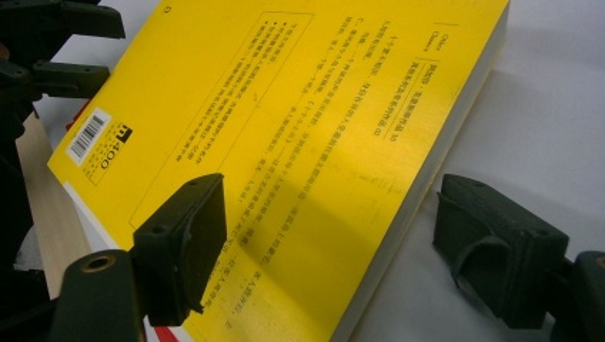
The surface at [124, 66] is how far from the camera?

Estimated at 20.5 cm.

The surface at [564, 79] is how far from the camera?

Estimated at 10.6 cm.

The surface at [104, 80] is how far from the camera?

Estimated at 20.9 cm.

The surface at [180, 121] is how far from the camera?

Estimated at 15.4 cm.

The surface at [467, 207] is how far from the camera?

Estimated at 7.7 cm.

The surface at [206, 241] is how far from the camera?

Estimated at 7.9 cm.

